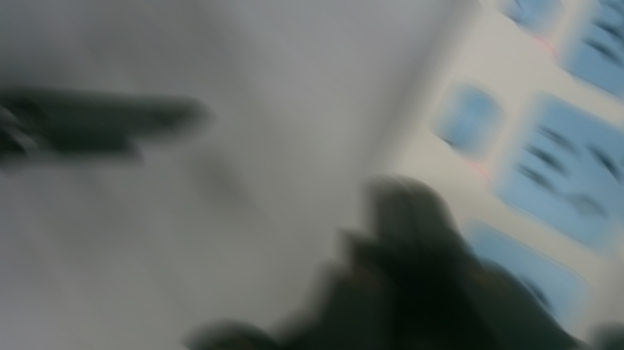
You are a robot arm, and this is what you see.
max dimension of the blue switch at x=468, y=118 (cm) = 1.8
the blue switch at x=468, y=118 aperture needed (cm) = 1.1
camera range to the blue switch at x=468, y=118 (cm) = 11.4
